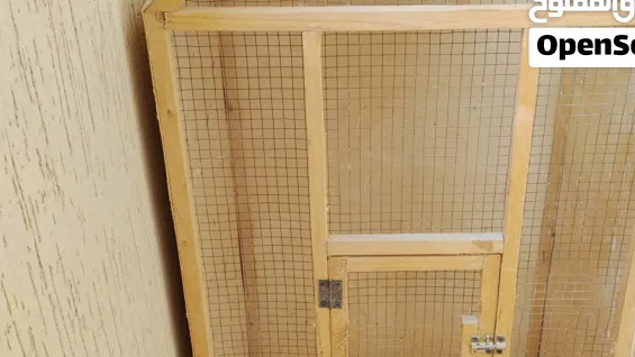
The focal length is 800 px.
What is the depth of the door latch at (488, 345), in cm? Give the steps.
Endpoints: (470, 344), (506, 344)
Real size ≈ 4.9 cm
Size in pixels = 506 - 470 = 36 px
Distance = focal length * real size / size in pixels = 800 * 4.9 / 36 = 108.9 cm
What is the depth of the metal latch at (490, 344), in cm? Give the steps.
Endpoints: (470, 344), (506, 344)
Real size ≈ 4.9 cm
Size in pixels = 506 - 470 = 36 px
Distance = focal length * real size / size in pixels = 800 * 4.9 / 36 = 108.9 cm
